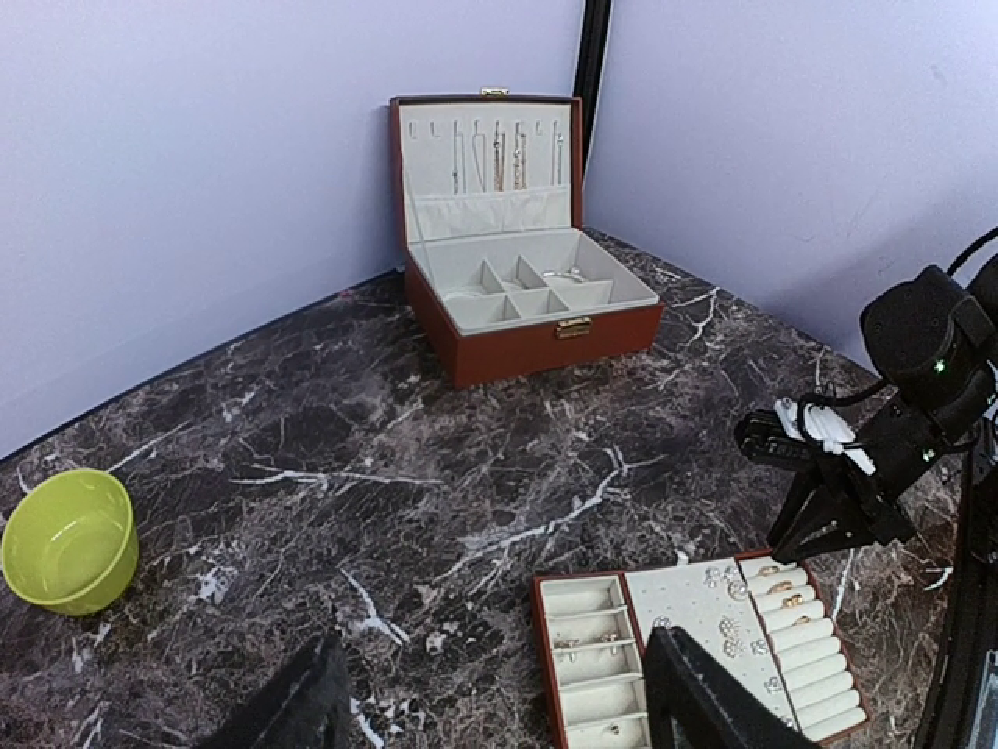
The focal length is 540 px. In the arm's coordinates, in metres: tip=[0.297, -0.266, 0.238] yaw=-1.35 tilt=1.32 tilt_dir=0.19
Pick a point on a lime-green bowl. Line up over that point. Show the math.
Lime-green bowl: at (70, 542)
Where the gripper would land: below the picture
Gap right in the picture ≈ -0.301 m
Gap up in the picture ≈ 0.124 m
Picture right, in the arm's axes = (cos(yaw), sin(yaw)) = (cos(-1.35), sin(-1.35)) = (0.219, -0.976)
Picture up, in the arm's axes = (-sin(yaw), cos(yaw)) = (0.976, 0.219)
Move = gap right · picture right + gap up · picture up = -0.301 · (0.219, -0.976) + 0.124 · (0.976, 0.219) = (0.055, 0.321) m
Goal = tip + move = (0.297, -0.266) + (0.055, 0.321) = (0.352, 0.055) m
Distance to move = √(0.055² + 0.321²) = 0.326 m
Lined up before the move (within 0.02 m)? 0.326 ≥ 0.02, so no
